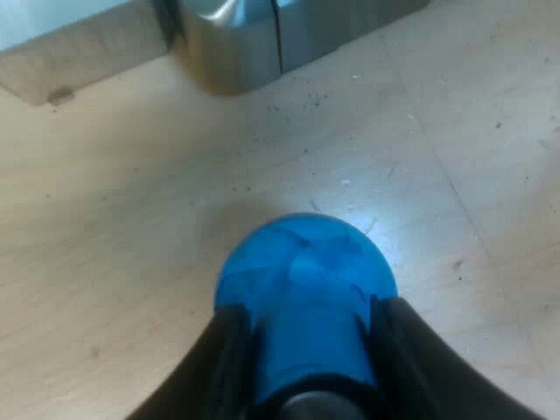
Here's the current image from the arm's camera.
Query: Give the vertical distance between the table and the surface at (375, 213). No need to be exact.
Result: roughly 0 cm
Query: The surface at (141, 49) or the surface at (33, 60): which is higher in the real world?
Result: the surface at (33, 60)
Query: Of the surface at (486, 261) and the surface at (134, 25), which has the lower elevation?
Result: the surface at (486, 261)
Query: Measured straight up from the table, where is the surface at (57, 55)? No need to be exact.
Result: roughly 3 cm
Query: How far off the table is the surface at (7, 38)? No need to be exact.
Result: roughly 5 cm
